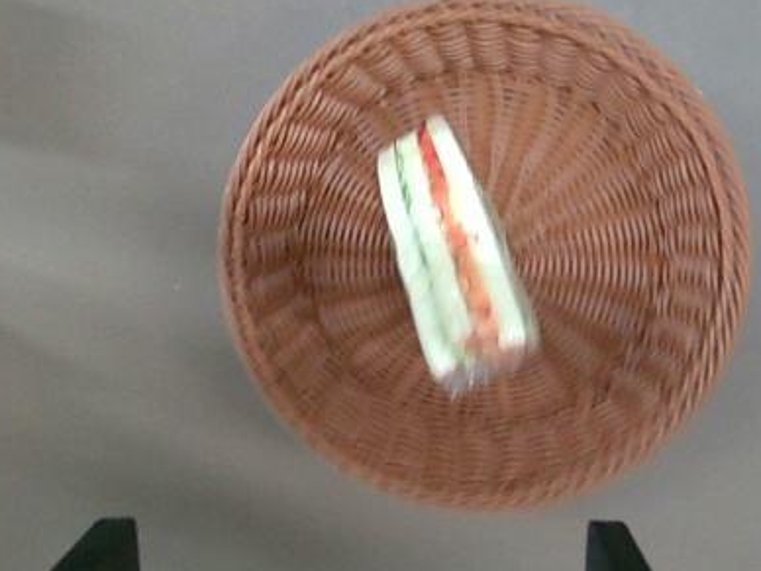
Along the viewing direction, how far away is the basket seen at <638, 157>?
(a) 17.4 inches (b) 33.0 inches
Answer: a
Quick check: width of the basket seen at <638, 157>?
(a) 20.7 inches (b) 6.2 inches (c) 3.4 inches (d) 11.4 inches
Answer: d
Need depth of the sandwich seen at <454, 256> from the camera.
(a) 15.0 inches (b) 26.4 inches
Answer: a
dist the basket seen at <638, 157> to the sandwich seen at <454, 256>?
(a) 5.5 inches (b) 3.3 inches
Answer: a
